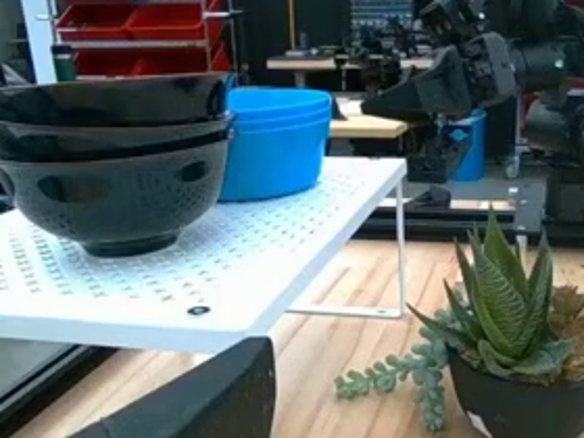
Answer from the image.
* **front-most of the surface at [278, 57], the surface at [222, 224]:** the surface at [222, 224]
* **point-to-point distance the surface at [11, 307]–the surface at [347, 119]:** 1939 mm
* **the surface at [11, 307] camera range:** 310 mm
* **the surface at [190, 23] depth (from camera):** 4473 mm
* **sensor-to-surface at [439, 268] distance:** 704 mm
